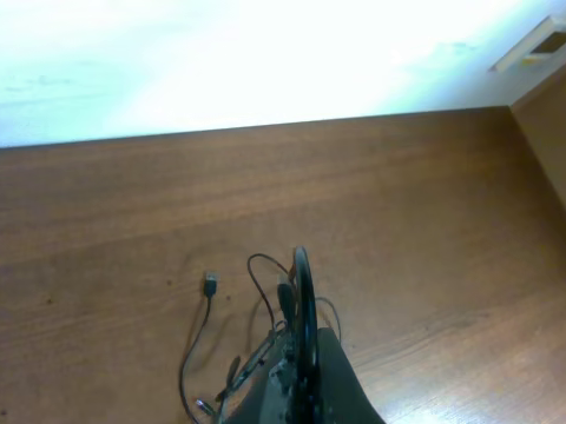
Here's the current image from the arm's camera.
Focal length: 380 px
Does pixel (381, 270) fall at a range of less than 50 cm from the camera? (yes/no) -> No
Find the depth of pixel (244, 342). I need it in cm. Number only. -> 50.4
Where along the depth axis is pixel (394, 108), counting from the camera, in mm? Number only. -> 747
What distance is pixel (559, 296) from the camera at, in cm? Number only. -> 71.6
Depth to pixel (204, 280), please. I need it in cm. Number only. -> 52.0
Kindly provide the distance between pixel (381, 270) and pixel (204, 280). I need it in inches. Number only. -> 11.0
